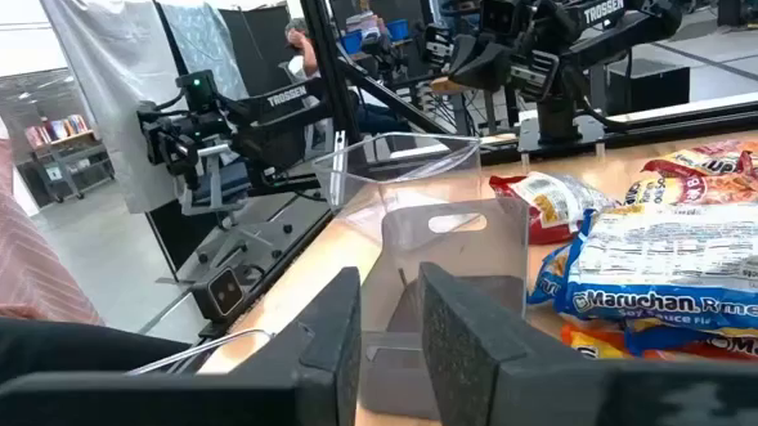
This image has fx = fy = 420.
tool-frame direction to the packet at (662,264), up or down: down
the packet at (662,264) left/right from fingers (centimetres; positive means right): 18.9
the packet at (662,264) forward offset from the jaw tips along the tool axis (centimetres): 13.8
